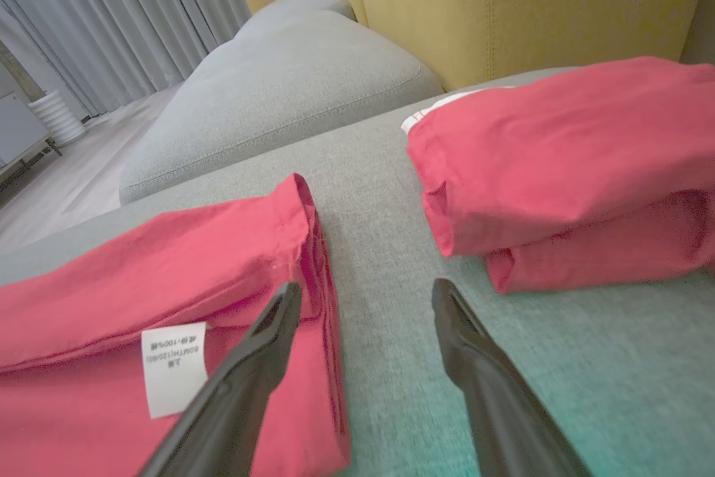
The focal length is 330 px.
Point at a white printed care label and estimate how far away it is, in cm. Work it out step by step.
Pixel: (171, 345)
Edge pixels: (144, 373), (205, 367)
Size in the image = √((205 - 144)² + (373 - 367)²) = 61 px
True size ≈ 2.4 cm
Depth = focal length · true size / size in the image = 330 · 2.4 / 61 = 13.0 cm
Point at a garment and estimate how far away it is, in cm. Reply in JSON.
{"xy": [601, 171], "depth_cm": 10.5}
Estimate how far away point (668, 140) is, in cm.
10.0
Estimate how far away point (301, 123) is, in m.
0.47
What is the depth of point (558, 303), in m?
0.12
